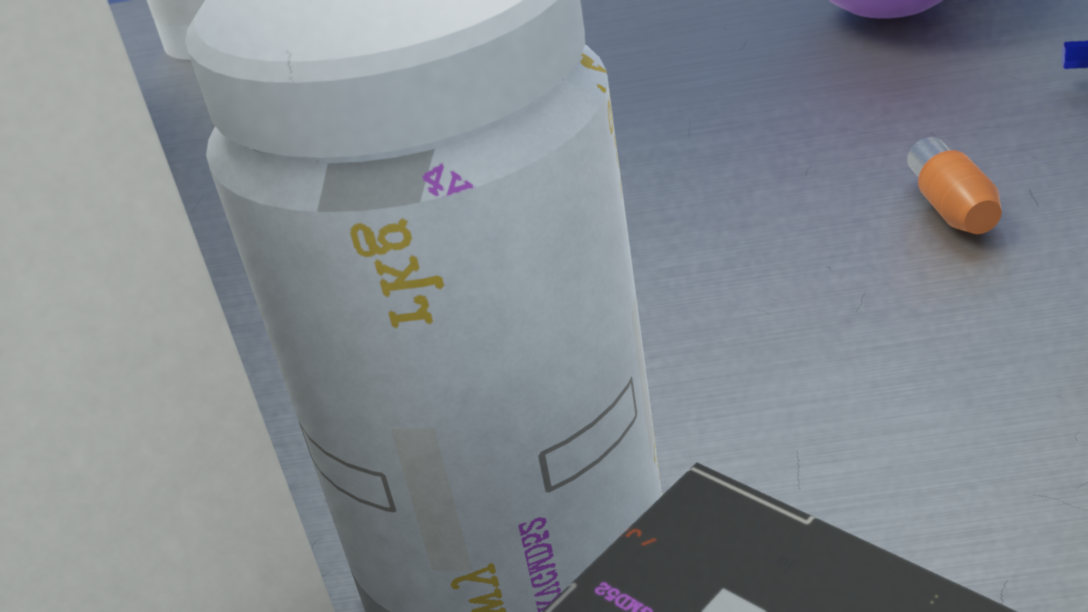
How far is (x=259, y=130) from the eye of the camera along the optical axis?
164 mm

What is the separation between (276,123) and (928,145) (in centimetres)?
22.4

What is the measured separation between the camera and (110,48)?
11.8 cm

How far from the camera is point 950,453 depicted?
0.838 ft

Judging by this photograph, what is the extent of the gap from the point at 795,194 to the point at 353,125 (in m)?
0.21

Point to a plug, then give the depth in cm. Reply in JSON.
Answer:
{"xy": [955, 186], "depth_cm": 31.4}

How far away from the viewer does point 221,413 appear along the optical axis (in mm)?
143

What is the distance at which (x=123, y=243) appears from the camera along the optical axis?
128 mm

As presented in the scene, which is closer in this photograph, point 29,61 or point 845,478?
point 29,61

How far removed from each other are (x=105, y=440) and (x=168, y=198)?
0.098ft

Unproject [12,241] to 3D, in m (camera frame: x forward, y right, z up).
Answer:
(0.122, -0.053, 0.007)

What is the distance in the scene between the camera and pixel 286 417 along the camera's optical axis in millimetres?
300

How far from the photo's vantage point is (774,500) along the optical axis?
0.499ft

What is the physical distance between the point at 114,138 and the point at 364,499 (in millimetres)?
94

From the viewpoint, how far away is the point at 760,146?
0.37 m

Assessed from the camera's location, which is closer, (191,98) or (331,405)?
(331,405)

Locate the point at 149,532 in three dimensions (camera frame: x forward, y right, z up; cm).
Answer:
(14.6, -4.7, -2.7)

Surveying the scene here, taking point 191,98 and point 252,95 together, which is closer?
point 252,95
